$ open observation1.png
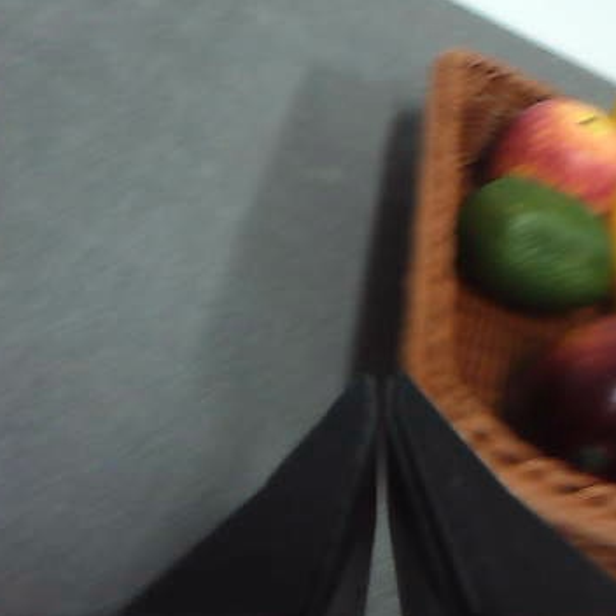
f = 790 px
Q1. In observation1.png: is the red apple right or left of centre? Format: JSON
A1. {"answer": "right"}

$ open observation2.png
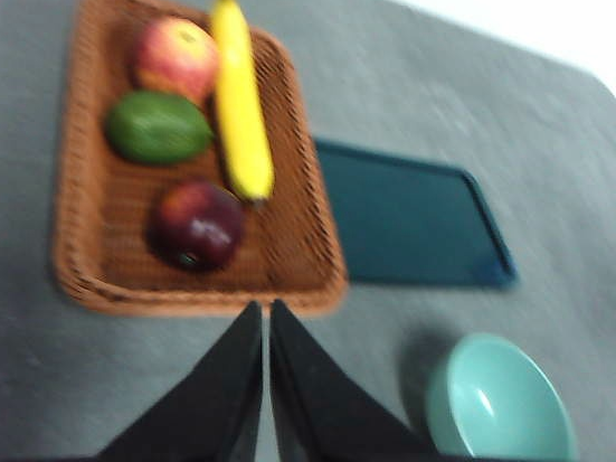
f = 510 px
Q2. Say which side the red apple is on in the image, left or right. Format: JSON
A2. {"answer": "left"}

